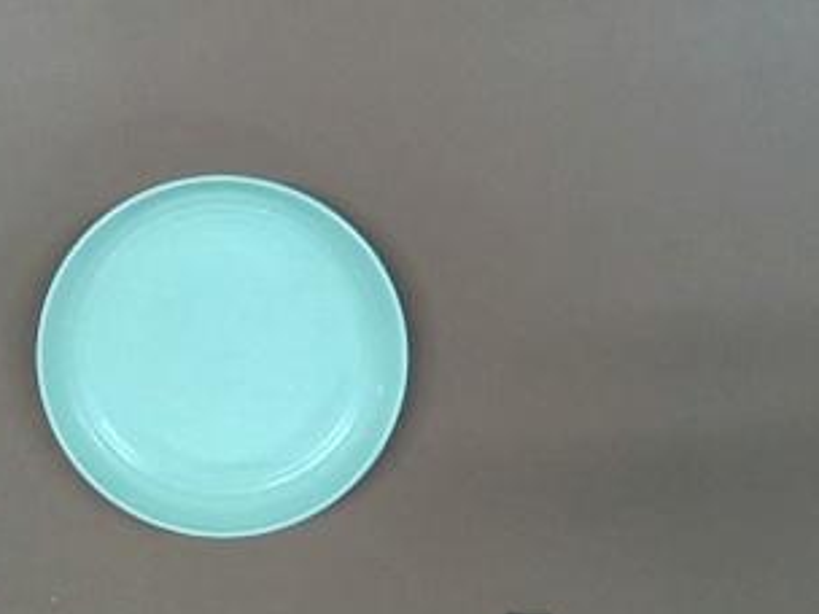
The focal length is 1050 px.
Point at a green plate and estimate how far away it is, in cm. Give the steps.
Position in the image: (219, 356)
Edges: (36, 356), (410, 356)
Apparent span = 410 - 36 = 374 px
Physical span ≈ 20.0 cm
Depth = focal length * physical span / apparent span = 1050 * 20.0 / 374 = 56.1 cm
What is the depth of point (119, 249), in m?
0.56
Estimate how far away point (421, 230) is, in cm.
57.1
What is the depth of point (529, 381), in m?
0.58
